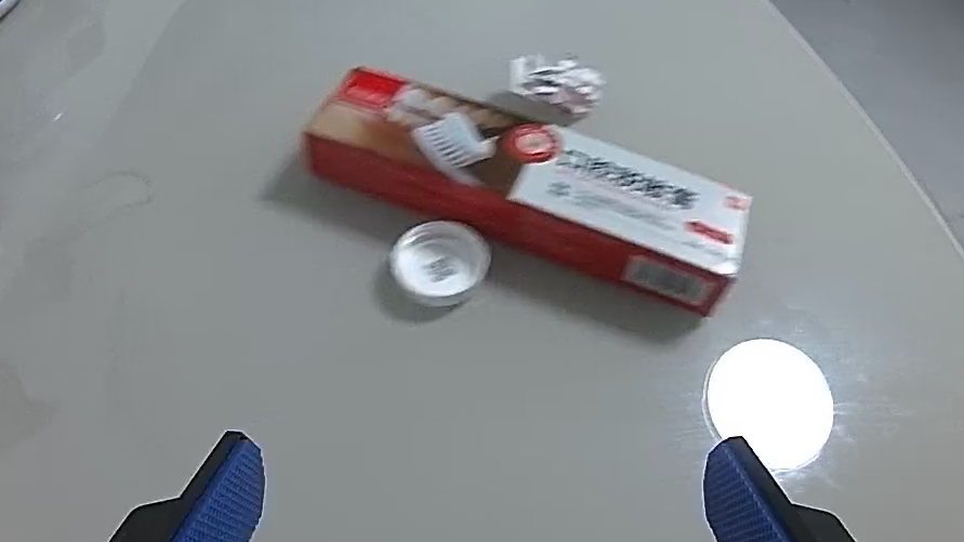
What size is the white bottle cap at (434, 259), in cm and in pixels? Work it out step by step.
Real size ≈ 4.2 cm
Edge pixels: (400, 236), (477, 287)
Size in pixels = √((477 - 400)² + (287 - 236)²) = 92 px
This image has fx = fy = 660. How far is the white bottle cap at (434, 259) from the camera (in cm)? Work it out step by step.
Distance from the camera = focal length · real size / size in pixels = 660 · 4.2 / 92 = 30.1 cm
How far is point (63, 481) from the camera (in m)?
0.23
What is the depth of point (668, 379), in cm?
28.1
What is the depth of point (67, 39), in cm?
39.8
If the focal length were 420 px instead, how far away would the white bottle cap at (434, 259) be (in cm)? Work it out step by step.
Distance from the camera = focal length · real size / size in pixels = 420 · 4.2 / 92 = 19.2 cm
